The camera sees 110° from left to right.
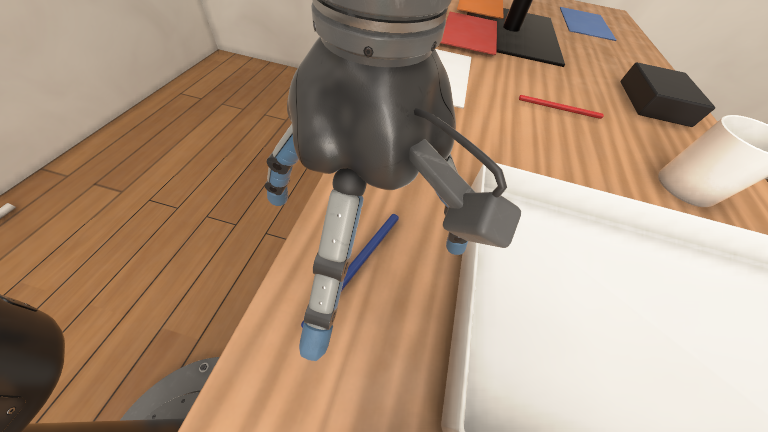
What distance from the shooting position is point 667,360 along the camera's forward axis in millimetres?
296

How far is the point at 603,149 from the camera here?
1.712ft

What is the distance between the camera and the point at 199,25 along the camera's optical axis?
1.849 m

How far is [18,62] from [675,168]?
2.153m

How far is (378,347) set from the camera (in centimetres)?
28.0

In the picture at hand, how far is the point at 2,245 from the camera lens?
1.036 metres

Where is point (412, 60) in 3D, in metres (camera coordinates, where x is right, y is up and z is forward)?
(0.012, 0.067, 0.118)

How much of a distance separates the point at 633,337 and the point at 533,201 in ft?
0.652

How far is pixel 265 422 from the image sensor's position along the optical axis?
23.6 cm

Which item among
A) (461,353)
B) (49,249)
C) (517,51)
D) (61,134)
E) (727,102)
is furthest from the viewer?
(727,102)

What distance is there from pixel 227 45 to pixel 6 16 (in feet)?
3.666

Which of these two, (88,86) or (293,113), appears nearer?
(293,113)

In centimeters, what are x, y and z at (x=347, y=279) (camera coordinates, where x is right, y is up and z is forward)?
(-4.1, -7.2, 30.9)

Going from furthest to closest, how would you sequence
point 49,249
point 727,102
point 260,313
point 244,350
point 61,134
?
point 727,102, point 61,134, point 49,249, point 260,313, point 244,350

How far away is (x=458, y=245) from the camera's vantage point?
232 millimetres

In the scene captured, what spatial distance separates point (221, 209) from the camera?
122.7 cm

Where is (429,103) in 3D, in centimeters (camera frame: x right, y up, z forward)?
(2.3, 5.6, 13.5)

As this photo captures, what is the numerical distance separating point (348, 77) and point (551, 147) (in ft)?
1.690

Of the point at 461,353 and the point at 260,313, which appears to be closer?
the point at 461,353

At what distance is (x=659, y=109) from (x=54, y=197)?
2113mm

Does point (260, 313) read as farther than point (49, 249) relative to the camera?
No

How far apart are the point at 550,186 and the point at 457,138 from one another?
1.138 feet

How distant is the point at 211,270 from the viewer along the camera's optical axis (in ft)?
3.477
